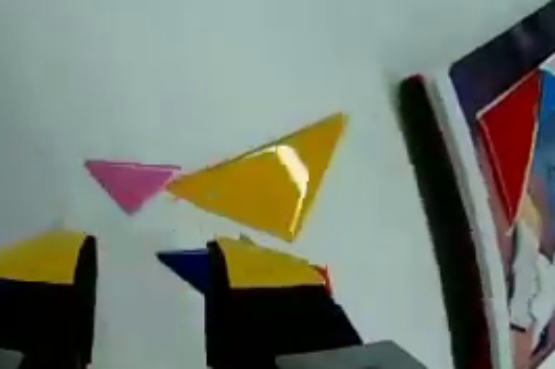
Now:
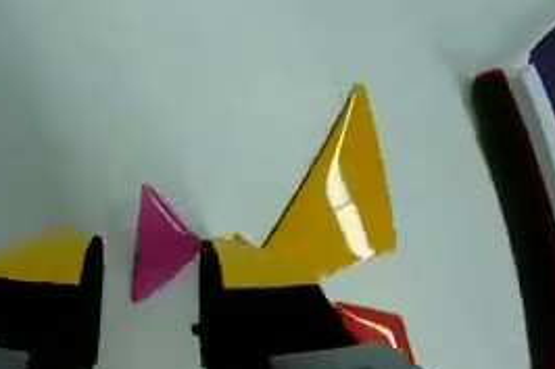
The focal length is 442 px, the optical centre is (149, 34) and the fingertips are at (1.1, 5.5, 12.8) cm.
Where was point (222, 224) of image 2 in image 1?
[170, 209]
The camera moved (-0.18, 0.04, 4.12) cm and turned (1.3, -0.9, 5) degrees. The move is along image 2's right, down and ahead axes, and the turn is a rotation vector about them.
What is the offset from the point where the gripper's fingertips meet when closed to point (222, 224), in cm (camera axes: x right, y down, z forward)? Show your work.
Same point in image 1: (170, 209)
Lens distortion: too large to triangulate
Estimated depth ≈ 12.4 cm
Right of the camera ≈ 2.2 cm
Down from the camera ≈ 5.8 cm
From the fingertips = (right, down, depth) − fingertips = (2.2, 5.8, 12.4) − (1.1, 5.5, 12.8) = (1.1, 0.3, -0.4) cm
Is that point where the fingertips would close? yes
